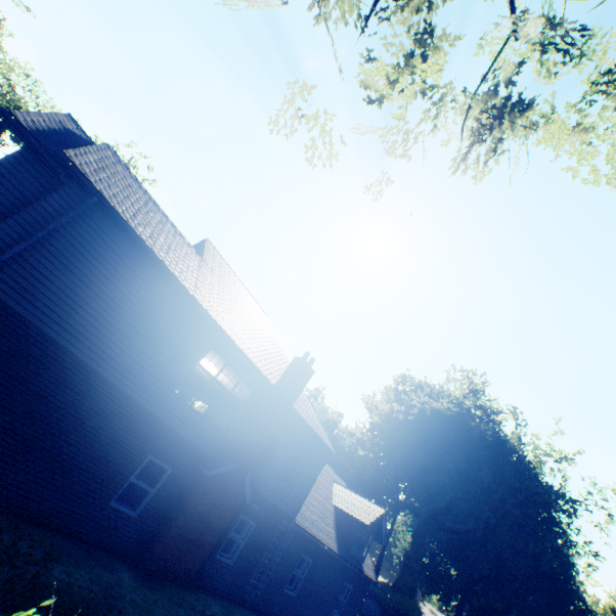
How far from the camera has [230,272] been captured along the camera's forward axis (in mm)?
17461

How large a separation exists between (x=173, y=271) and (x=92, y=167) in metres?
3.50

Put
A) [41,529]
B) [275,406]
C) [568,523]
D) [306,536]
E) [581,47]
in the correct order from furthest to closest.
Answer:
1. [568,523]
2. [306,536]
3. [275,406]
4. [41,529]
5. [581,47]

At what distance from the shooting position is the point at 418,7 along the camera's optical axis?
11.3ft

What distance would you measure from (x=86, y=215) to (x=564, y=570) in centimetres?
6100

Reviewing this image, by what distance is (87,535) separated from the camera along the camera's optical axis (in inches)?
367

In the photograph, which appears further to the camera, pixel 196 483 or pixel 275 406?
pixel 275 406

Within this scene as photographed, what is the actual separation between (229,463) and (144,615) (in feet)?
14.1

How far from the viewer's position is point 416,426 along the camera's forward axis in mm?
45613

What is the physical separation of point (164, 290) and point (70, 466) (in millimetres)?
5421

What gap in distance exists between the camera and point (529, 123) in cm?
588

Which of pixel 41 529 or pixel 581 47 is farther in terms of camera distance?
pixel 41 529

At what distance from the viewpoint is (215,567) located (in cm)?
1227

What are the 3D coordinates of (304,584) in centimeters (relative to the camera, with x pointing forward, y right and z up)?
(1582, -17, -1351)

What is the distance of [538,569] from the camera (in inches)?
1634

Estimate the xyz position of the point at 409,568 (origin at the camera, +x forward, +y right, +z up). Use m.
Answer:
(41.60, 13.16, -33.66)

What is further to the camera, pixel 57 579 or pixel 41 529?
pixel 41 529

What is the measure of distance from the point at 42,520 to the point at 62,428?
235 cm

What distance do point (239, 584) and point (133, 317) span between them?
38.0 ft

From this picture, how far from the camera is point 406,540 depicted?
2250 inches

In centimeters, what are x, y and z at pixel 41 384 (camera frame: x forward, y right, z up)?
(846, -677, -195)

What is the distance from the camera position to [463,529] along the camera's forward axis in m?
42.3

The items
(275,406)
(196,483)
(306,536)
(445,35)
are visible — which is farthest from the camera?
(306,536)
